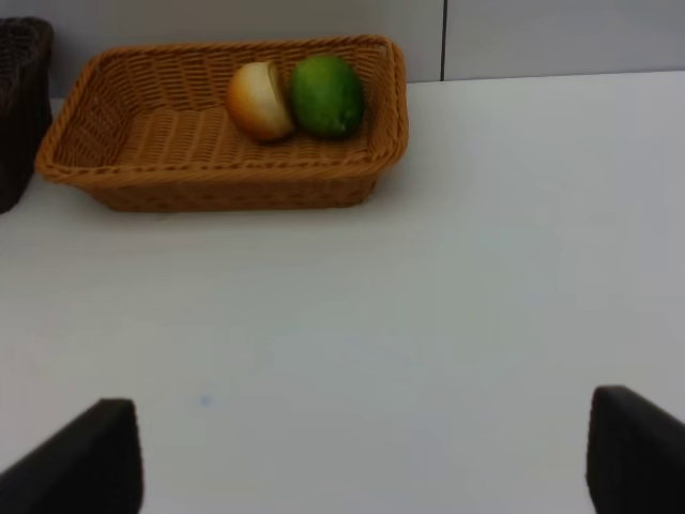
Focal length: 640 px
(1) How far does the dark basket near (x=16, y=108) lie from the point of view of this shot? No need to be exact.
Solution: 50 centimetres.
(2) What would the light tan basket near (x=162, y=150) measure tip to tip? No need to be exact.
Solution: 28 centimetres.
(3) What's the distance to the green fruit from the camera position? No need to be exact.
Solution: 52 centimetres.
